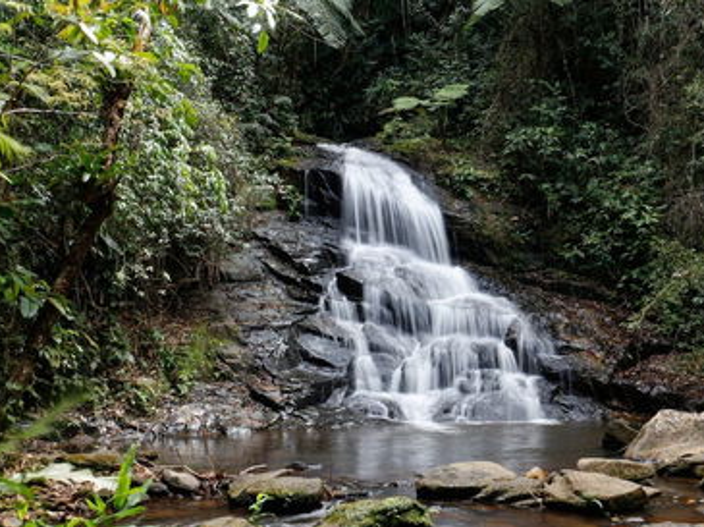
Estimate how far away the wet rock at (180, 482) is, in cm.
663.7
